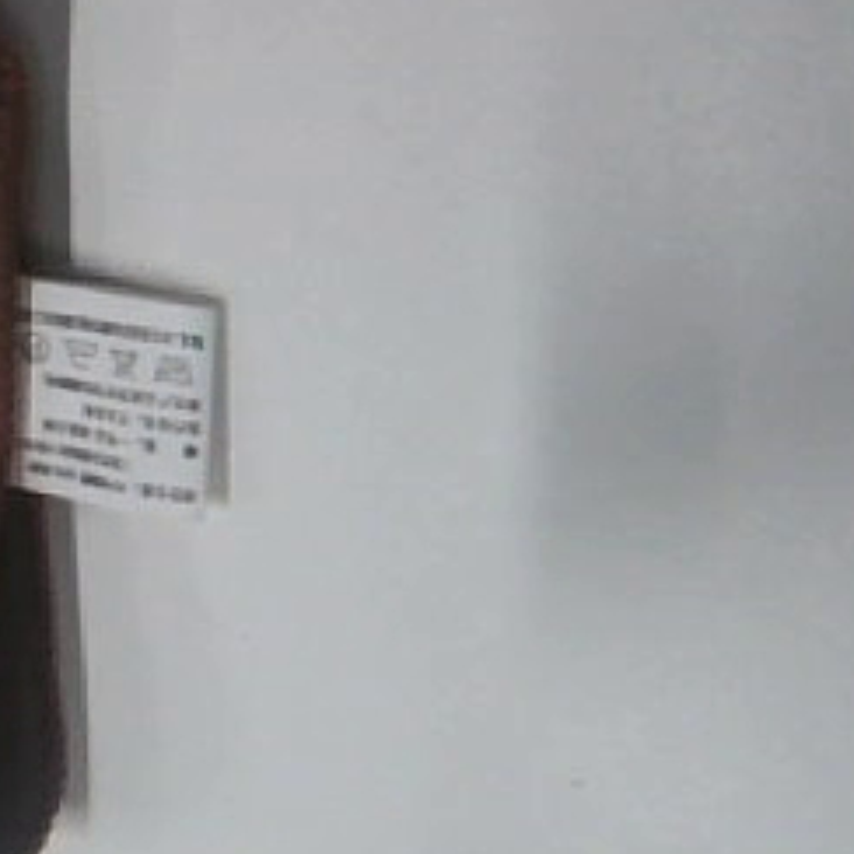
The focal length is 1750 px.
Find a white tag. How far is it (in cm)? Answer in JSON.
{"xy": [117, 365], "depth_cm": 20.1}
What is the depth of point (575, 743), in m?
0.19
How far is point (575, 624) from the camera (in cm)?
18.7
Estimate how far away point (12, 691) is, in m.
0.21
